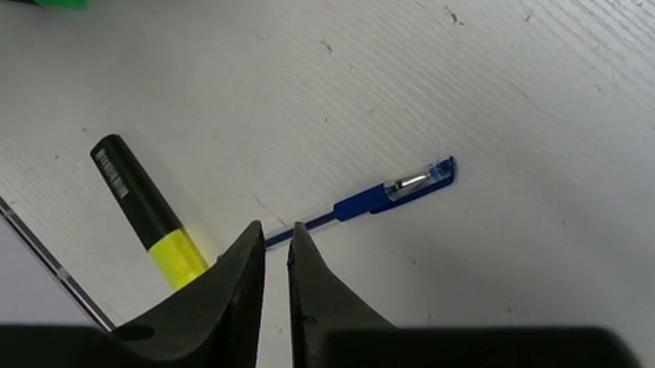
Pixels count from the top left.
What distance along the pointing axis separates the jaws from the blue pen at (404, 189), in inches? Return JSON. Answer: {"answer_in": 3.1}
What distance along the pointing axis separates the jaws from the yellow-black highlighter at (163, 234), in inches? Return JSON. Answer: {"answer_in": 3.7}
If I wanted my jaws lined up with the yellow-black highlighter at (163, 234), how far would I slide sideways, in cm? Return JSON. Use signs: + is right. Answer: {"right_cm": -7.6}
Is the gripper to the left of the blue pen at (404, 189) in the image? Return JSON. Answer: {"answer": true}
